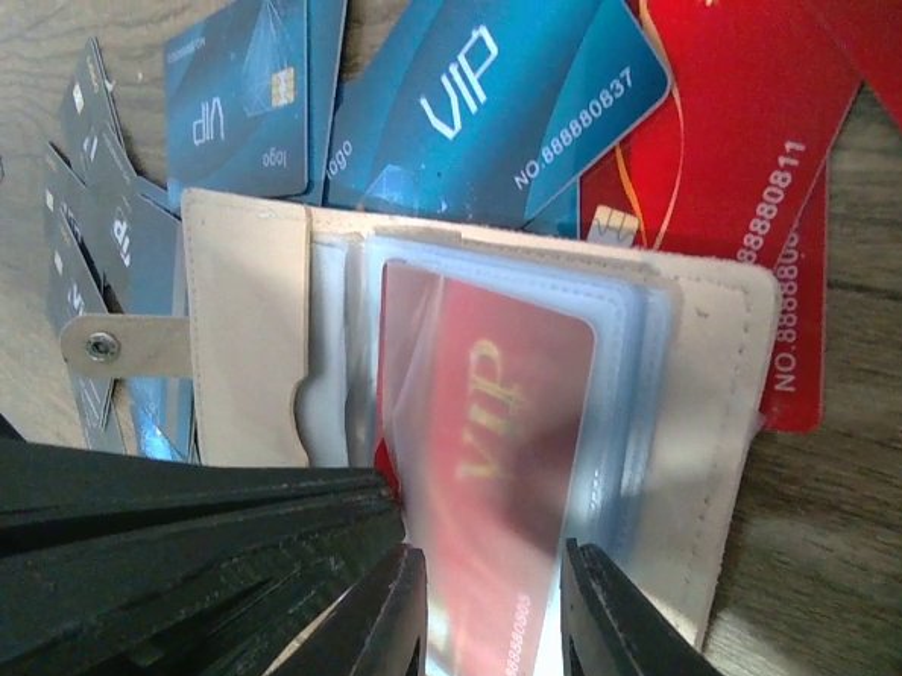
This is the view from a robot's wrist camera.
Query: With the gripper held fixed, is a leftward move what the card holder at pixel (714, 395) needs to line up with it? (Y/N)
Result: Y.
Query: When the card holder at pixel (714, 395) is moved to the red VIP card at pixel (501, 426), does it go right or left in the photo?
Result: left
